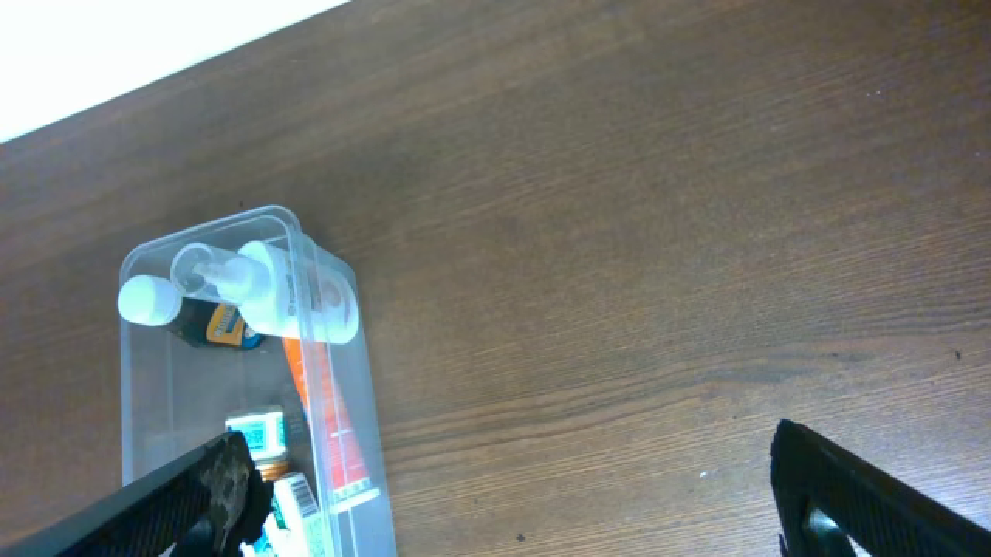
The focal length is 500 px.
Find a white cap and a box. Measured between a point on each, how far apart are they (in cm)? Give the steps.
White cap: pixel (149, 299), depth ≈ 30.5 cm
Box: pixel (191, 386), depth ≈ 37.3 cm
Offset across the image ≈ 7.0 cm
Depth offset = 37.3 − 30.5 = 6.8 cm
Total distance = √(offset across the image² + depth offset²) = √(7.0² + 6.8²) = 9.8 cm
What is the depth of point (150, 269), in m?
0.340
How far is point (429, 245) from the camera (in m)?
0.399
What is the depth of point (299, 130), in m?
0.450
